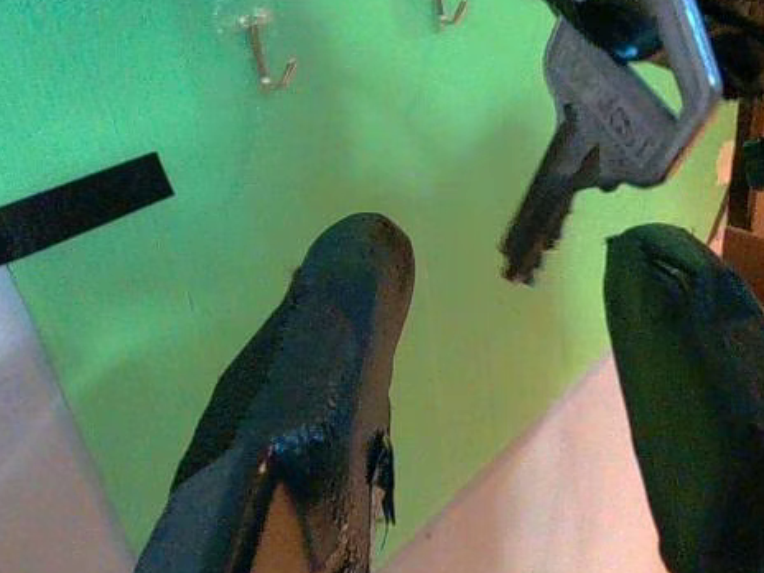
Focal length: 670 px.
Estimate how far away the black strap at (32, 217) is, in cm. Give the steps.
Physical span ≈ 1.7 cm
Edges: (25, 197), (45, 248)
Span in pixels = √((45 − 25)² + (248 − 197)²) = 55 px
Depth = focal length × physical span / span in pixels = 670 × 1.7 / 55 = 20.7 cm
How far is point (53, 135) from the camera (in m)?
0.208
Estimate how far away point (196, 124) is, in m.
0.240
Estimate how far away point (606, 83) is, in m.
0.083
